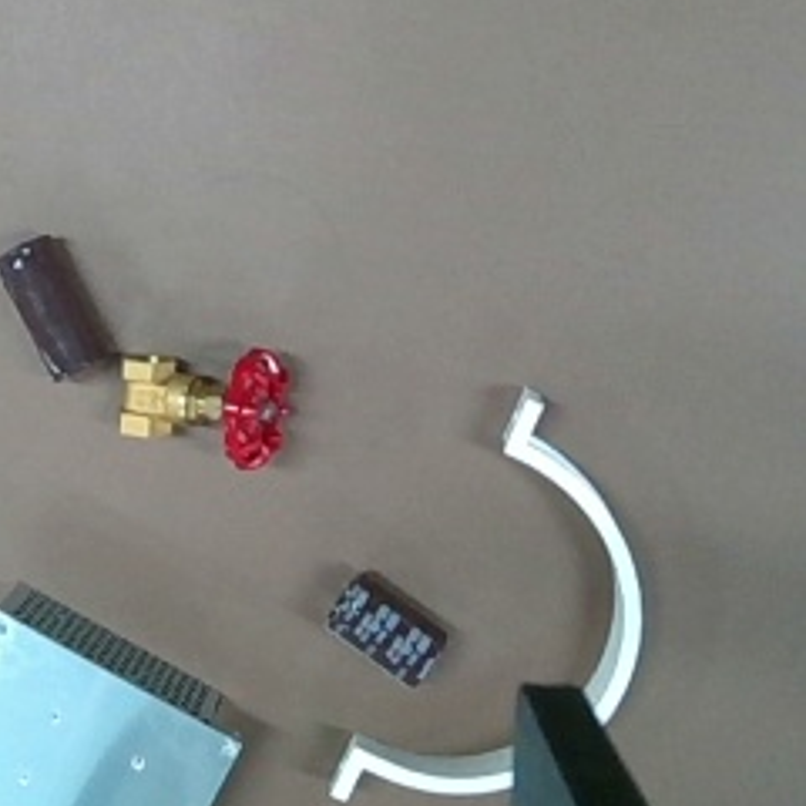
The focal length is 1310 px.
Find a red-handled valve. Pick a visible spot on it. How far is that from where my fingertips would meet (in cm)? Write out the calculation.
Where the fingertips would meet: pixel (130, 754), depth ≈ 16.4 cm
Red-handled valve: pixel (256, 391), depth ≈ 54.6 cm
Ahead = object depth - fingertip depth = 54.6 - 16.4 = 38.2 cm
Right of the fingertips ≈ 2.9 cm
Down from the fingertips ≈ -0.8 cm
Distance = √(ahead² + right² + down²) = √(38.2² + 2.9² + (-0.8)²) = 38.3 cm
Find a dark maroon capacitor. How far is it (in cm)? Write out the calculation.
Pixel: (41, 280)
Edge pixels: (23, 242), (86, 368)
Span in pixels = √((86 - 23)² + (368 - 242)²) = 141 px
Real span ≈ 6.2 cm
Distance from the camera = focal length · real span / span in pixels = 1310 · 6.2 / 141 = 57.6 cm
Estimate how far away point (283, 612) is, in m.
0.592
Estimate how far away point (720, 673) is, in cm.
56.4
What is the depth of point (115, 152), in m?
0.588
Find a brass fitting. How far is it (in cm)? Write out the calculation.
Pixel: (169, 397)
Edge pixels: (125, 397), (223, 397)
Span in pixels = 223 - 125 = 98 px
Real span ≈ 4.3 cm
Distance from the camera = focal length · real span / span in pixels = 1310 · 4.3 / 98 = 57.5 cm
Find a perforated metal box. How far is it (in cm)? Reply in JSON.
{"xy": [78, 750], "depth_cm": 57.1}
